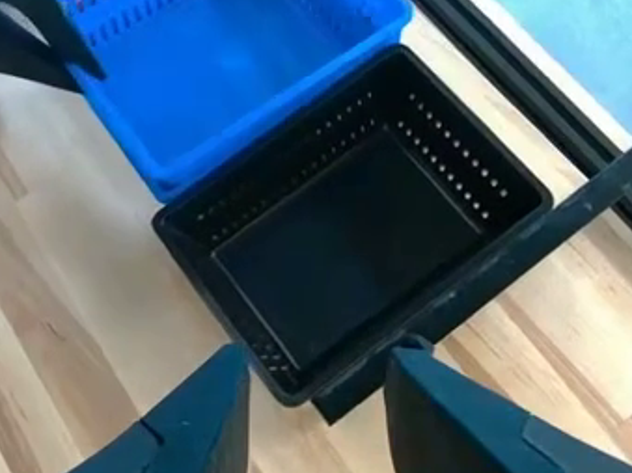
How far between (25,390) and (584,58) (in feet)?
4.487

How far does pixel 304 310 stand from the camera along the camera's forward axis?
36.1 cm

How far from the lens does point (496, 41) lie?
1.393 feet

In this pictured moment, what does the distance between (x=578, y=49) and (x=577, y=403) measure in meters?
1.220

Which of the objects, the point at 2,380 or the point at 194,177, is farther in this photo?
the point at 2,380

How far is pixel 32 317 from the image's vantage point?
38.3cm

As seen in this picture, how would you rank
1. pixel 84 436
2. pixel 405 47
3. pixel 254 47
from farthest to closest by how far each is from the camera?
pixel 254 47 > pixel 84 436 > pixel 405 47

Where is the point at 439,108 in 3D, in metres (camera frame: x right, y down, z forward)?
(0.063, -0.066, 0.322)

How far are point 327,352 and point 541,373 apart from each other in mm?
132

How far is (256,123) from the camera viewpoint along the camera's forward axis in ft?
0.995

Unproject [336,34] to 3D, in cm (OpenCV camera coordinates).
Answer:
(1.2, -12.8, 39.3)

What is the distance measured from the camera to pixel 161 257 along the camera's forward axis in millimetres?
395

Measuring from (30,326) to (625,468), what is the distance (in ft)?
1.271

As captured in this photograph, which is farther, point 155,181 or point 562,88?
point 562,88

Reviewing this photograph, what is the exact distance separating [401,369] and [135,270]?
1.071 ft

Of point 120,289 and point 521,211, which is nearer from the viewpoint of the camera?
point 521,211

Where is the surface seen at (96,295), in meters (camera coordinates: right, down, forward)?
(-0.146, 0.039, 0.388)

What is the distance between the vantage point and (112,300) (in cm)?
38.7

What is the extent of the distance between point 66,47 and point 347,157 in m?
0.178

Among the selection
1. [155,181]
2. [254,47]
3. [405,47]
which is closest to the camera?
[155,181]

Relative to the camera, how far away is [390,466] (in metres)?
0.356

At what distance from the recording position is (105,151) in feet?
1.377

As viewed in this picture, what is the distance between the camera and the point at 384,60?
326mm
